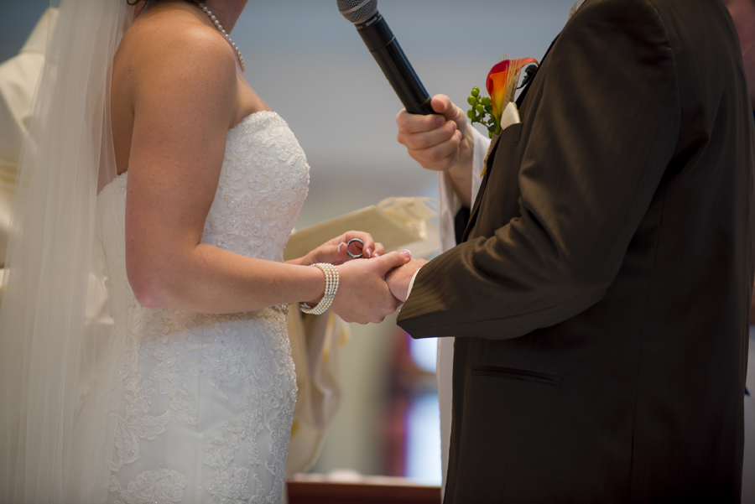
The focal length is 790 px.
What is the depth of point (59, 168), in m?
0.867
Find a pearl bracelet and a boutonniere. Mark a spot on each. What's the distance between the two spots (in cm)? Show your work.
Pearl bracelet: at (328, 292), depth ≈ 89.6 cm
Boutonniere: at (497, 96), depth ≈ 96.4 cm
Offset across the image ≈ 31.1 cm
Depth offset = 96.4 - 89.6 = 6.8 cm
Total distance = sqrt(offset across the image^2 + depth offset^2) = sqrt(31.1^2 + 6.8^2) = 31.8 cm
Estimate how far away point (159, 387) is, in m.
0.832
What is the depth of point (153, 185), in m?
0.775
